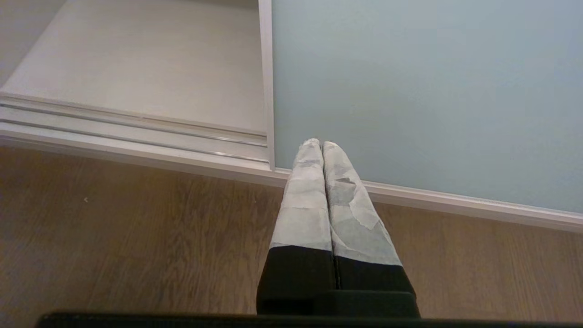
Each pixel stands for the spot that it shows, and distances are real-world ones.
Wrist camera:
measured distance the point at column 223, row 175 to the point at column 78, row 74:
49.3 centimetres.
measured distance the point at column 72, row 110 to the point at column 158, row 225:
37.7 centimetres.
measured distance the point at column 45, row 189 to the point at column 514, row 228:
122.4 centimetres.
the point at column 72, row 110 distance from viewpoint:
74.8 centimetres.
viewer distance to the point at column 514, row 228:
76.8 centimetres.
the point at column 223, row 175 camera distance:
76.6 centimetres.
